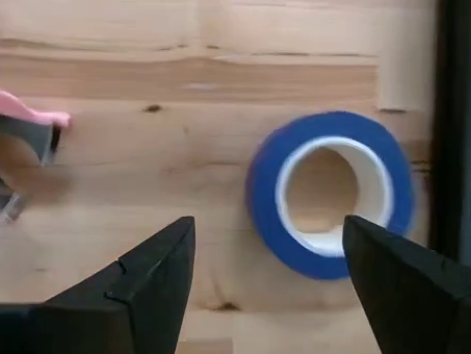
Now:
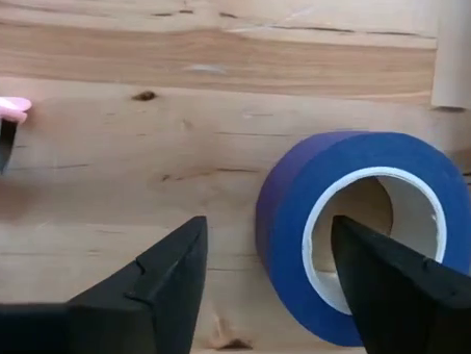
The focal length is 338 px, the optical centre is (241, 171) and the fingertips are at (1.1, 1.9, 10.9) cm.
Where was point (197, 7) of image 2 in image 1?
[190, 43]
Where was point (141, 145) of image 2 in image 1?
[151, 145]
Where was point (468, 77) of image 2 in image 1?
[406, 86]
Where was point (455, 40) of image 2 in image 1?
[394, 57]
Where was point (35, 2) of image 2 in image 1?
[75, 45]
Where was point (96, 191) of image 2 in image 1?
[117, 181]
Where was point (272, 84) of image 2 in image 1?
[250, 97]
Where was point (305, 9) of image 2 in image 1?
[272, 40]
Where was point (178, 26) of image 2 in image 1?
[176, 57]
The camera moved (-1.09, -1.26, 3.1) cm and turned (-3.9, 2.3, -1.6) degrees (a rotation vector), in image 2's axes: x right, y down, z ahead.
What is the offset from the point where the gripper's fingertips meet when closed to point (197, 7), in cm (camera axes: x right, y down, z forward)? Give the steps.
In image 1: (190, 43)
Lens distortion: small
Corrected for the turn = (190, 43) rotated by (3.9, -2.3, 1.6) degrees = (178, 13)
Parallax in x = 178 - 197 = -19 px
Pixels from centre = 178 - 241 = -63 px
Depth = (focal length * move right - pixels from centre * move ahead) / parallax = (338 * (-1.09) - (-63) * 3.1) / (-19) = (-368.42 - (-195.3)) / (-19) = -173.12 / (-19) = 9.1 cm
Right of the camera = (x - centre x) * depth / focal length = (197 - 241) * 9.1 / 338 = -1.2 cm
Down from the camera = (y - centre y) * depth / focal length = (7 - 171) * 9.1 / 338 = -4.4 cm
Offset = (right, down, depth) - fingertips = (-1.2, -4.4, 9.1) - (1.1, 1.9, 10.9) = (-2.3, -6.3, -1.8) cm
Would closing now pinch that exact spot? no
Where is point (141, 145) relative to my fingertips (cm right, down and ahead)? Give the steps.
In image 1: (151, 145)
Lens distortion: small
Corrected for the turn = (151, 145) rotated by (3.9, -2.3, 1.6) degrees = (137, 119)
Parallax in y = 119 - 145 = -26 px
Pixels from centre = 119 - 171 = -52 px
Depth = (focal length * move down - pixels from centre * move ahead) / parallax = (338 * (-1.26) - (-52) * 3.1) / (-26) = (-425.88 - (-161.2)) / (-26) = -264.68 / (-26) = 10.2 cm
Right of the camera = (x - centre x) * depth / focal length = (141 - 241) * 10.2 / 338 = -3.0 cm
Down from the camera = (y - centre y) * depth / focal length = (145 - 171) * 10.2 / 338 = -0.8 cm
Offset = (right, down, depth) - fingertips = (-3.0, -0.8, 10.2) - (1.1, 1.9, 10.9) = (-4.1, -2.7, -0.7) cm
Would closing now pinch that exact spot? no
